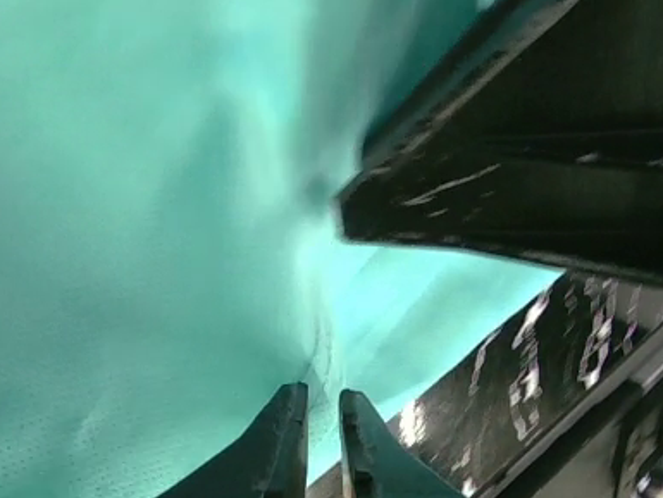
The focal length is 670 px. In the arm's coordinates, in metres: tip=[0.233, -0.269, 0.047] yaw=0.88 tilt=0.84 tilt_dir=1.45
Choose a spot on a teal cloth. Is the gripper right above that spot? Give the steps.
Teal cloth: pixel (74, 124)
Where the gripper would land: (238, 357)
Error right in the picture ≈ -0.033 m
Error up in the picture ≈ 0.061 m
Picture right, in the arm's axes = (cos(yaw), sin(yaw)) = (cos(0.88), sin(0.88)) = (0.637, 0.771)
Picture up, in the arm's axes = (-sin(yaw), cos(yaw)) = (-0.771, 0.637)
Move = error right × picture right + error up × picture up = -0.033 × (0.637, 0.771) + 0.061 × (-0.771, 0.637) = (-0.068, 0.013) m
New position = tip + move = (0.233, -0.269) + (-0.068, 0.013) = (0.165, -0.256) m
Length of the move = √((-0.068)² + 0.013²) = 0.069 m
Lined up (within 0.02 m)? 0.069 ≥ 0.02, so no
